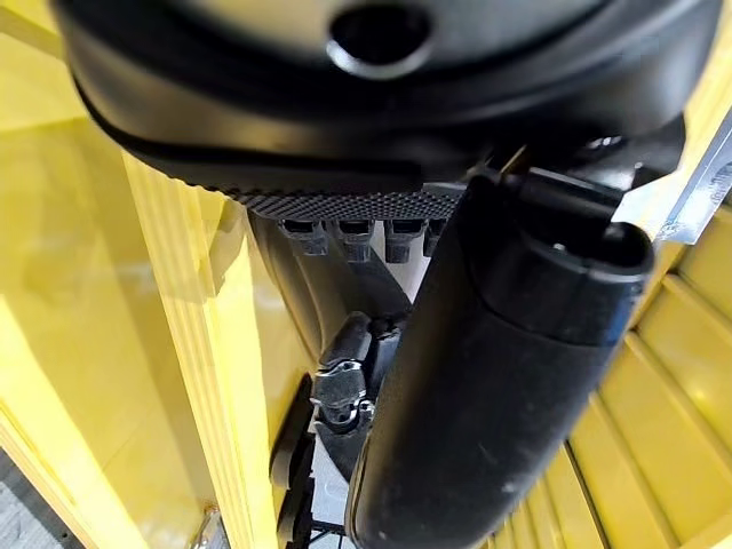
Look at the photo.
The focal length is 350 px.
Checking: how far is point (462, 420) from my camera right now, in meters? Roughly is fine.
0.07
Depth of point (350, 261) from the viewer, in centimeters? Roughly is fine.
19
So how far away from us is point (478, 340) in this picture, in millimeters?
64
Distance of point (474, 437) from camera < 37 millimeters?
No.
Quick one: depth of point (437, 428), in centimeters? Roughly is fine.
8
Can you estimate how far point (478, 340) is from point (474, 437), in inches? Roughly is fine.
1
